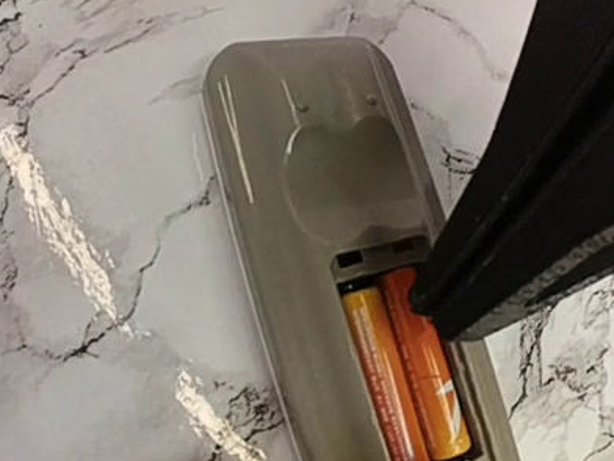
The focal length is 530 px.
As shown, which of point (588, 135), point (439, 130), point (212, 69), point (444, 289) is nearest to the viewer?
point (588, 135)

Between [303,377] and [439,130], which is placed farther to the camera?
[439,130]

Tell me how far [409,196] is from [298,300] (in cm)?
3.4

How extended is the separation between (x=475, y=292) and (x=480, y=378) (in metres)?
0.04

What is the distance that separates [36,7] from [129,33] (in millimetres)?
28

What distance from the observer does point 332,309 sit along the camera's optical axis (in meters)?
0.10

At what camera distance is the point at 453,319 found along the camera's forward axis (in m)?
0.09

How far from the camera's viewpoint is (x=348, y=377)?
0.10 metres

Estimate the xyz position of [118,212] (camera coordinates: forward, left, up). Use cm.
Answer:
(11.4, 4.3, 0.4)

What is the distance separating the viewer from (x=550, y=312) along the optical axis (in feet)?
0.47

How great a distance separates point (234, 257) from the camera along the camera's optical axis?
0.12 m

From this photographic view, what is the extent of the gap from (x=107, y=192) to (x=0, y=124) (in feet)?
0.11

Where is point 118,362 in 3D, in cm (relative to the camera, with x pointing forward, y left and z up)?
(10.6, 4.0, -2.8)

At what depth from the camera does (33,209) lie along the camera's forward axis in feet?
0.36

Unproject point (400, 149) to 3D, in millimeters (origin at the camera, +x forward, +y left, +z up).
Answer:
(117, -21, 18)

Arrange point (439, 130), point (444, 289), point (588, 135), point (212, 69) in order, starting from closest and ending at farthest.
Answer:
point (588, 135) < point (444, 289) < point (212, 69) < point (439, 130)

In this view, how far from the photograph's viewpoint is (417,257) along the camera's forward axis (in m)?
0.11

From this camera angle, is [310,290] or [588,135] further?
[310,290]

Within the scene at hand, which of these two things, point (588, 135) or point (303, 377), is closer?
point (588, 135)

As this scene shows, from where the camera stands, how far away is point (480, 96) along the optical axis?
158mm

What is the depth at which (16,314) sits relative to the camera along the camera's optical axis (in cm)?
10.1

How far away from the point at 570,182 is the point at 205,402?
0.09m

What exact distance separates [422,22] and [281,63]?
2.72 inches
